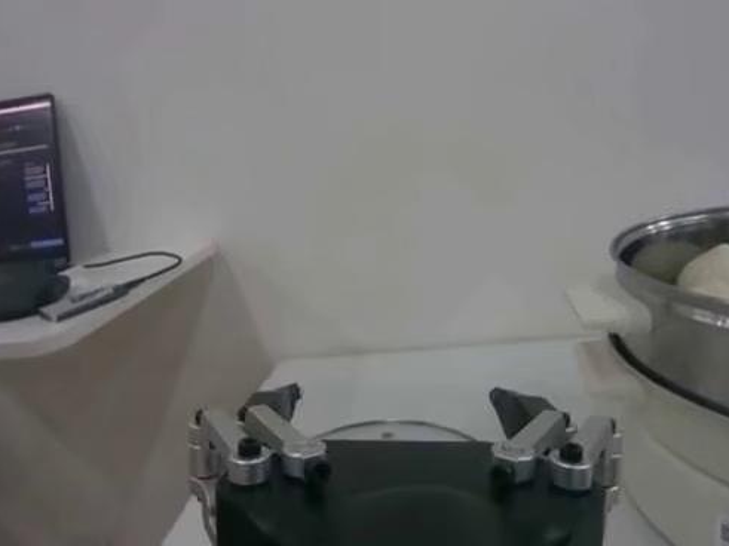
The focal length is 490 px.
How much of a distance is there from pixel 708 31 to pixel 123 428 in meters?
1.093

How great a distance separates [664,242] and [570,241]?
9.48 inches

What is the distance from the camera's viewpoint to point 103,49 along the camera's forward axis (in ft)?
2.441

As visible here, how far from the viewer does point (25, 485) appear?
970 mm

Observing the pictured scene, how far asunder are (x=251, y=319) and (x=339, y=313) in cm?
14.7

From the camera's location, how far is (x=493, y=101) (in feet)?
2.193

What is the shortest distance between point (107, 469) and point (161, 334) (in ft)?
1.034

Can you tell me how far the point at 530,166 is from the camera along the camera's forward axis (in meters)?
0.681

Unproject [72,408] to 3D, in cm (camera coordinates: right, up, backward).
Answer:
(-53.9, -25.1, -90.6)

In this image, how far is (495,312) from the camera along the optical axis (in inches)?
28.96

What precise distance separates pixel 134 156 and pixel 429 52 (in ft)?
1.562

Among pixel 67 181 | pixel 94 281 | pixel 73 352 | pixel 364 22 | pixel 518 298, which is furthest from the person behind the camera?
pixel 73 352

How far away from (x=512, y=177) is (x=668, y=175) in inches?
8.18

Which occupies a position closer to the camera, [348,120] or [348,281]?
[348,120]

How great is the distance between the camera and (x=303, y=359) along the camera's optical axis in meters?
0.800

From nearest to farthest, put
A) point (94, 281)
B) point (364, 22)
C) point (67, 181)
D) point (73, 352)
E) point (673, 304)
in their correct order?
point (673, 304) < point (94, 281) < point (364, 22) < point (67, 181) < point (73, 352)

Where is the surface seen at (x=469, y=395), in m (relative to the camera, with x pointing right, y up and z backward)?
(0.136, -0.157, -0.624)

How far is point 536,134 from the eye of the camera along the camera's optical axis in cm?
67.0

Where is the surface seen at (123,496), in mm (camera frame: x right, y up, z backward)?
(-461, -428, -936)

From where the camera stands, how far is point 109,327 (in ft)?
2.784

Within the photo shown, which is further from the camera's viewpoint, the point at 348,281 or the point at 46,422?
the point at 46,422

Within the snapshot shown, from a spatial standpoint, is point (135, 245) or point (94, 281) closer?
point (94, 281)

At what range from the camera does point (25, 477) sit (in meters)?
0.964
